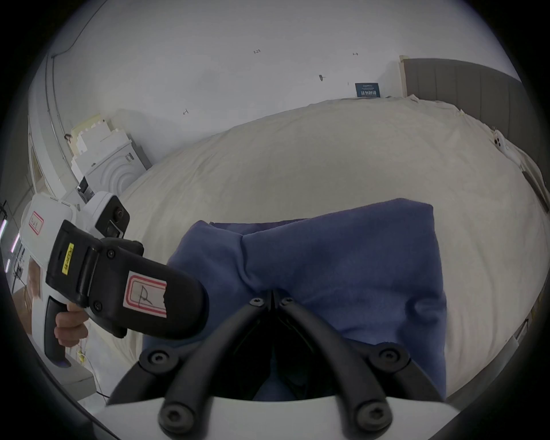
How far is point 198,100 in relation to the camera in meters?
0.872

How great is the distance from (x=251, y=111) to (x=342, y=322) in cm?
119.5

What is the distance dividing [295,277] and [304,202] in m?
0.106

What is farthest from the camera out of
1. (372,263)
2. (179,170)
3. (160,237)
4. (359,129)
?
(179,170)

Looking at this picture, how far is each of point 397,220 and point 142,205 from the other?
574mm

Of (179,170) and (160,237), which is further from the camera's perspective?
(179,170)

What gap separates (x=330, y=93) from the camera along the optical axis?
2.641 feet

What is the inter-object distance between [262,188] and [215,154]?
1.034ft

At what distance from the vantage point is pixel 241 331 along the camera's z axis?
6.0cm

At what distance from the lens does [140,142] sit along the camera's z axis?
106.7 cm

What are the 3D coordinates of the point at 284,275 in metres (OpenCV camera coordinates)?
(0.006, 0.037, 0.107)

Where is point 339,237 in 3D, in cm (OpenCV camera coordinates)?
(4.2, 1.1, 10.1)

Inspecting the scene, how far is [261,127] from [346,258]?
0.632 meters

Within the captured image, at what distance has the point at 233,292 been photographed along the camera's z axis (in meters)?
0.109

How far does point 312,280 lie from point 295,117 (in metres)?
0.641

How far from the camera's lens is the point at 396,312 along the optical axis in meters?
0.079

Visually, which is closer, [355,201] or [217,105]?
[355,201]

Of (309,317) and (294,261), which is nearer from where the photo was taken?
(309,317)

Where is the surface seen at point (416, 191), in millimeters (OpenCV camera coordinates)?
(172, -36, 147)

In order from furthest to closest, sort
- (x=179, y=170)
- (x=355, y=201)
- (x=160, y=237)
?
1. (x=179, y=170)
2. (x=160, y=237)
3. (x=355, y=201)

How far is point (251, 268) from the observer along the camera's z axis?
114 mm

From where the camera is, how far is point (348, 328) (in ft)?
0.274

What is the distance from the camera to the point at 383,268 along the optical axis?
0.089 meters
